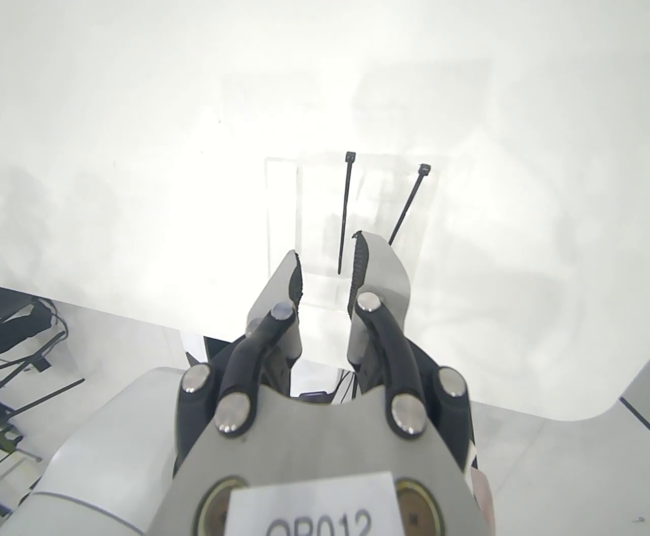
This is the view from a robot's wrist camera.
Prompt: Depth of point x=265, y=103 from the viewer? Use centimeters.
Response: 15.3 cm.

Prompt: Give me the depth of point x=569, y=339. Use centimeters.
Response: 16.4 cm.

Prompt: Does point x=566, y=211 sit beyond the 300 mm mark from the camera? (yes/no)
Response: No.

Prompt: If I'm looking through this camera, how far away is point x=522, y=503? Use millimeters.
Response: 1529 mm.

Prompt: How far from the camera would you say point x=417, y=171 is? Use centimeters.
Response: 14.7 cm.

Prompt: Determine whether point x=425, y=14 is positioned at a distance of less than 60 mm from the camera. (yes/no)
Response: No.

